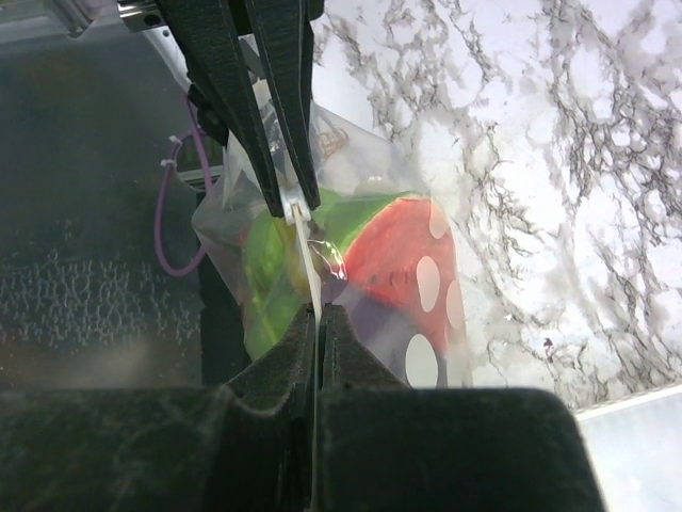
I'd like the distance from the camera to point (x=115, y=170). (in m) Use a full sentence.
The picture puts point (x=115, y=170) at a depth of 0.533 metres.
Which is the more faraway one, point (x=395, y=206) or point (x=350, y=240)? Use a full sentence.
As for point (x=395, y=206) and point (x=350, y=240), the farther away is point (x=395, y=206).
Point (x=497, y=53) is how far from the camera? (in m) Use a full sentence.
The camera sees point (x=497, y=53) at a depth of 0.543 metres.
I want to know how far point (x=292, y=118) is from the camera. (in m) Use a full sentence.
Point (x=292, y=118) appears at a camera distance of 0.138 metres.
